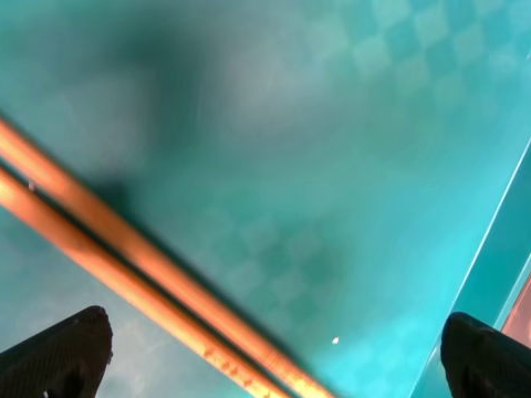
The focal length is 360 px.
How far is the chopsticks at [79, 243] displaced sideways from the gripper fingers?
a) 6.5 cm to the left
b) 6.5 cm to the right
a
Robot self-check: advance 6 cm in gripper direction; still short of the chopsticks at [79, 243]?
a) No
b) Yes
a
